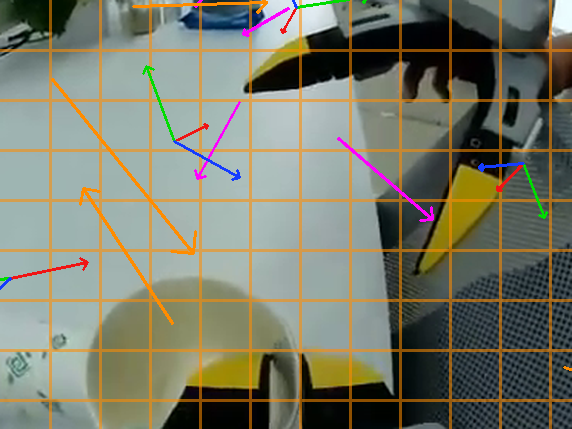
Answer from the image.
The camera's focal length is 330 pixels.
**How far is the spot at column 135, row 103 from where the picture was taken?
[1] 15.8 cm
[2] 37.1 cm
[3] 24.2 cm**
[2]

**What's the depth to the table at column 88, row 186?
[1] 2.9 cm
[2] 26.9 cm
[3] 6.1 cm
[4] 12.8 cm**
[2]

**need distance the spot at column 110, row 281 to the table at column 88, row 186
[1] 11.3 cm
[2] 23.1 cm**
[1]

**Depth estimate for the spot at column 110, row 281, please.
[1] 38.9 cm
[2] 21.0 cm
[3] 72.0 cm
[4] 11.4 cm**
[2]

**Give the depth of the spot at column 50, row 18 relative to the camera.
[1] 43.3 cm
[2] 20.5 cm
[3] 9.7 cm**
[1]

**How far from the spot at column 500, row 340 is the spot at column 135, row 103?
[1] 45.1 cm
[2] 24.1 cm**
[1]

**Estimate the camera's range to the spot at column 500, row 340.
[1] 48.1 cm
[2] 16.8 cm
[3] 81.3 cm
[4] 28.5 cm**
[2]

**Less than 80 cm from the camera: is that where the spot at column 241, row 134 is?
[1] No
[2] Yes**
[2]

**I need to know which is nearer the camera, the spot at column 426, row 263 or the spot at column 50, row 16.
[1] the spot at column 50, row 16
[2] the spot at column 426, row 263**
[2]

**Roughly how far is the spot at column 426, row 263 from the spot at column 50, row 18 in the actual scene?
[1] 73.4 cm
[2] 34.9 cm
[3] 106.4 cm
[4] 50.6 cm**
[1]

